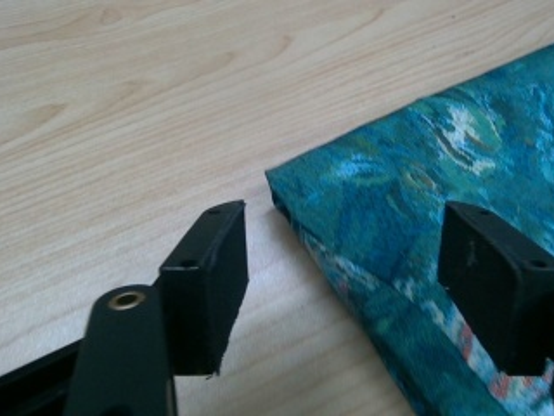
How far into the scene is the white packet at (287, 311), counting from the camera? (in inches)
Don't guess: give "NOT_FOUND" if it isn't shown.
NOT_FOUND
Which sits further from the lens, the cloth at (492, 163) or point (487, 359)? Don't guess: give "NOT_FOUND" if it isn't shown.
I'd go with the cloth at (492, 163).
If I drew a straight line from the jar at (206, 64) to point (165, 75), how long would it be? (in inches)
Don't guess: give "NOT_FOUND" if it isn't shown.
NOT_FOUND
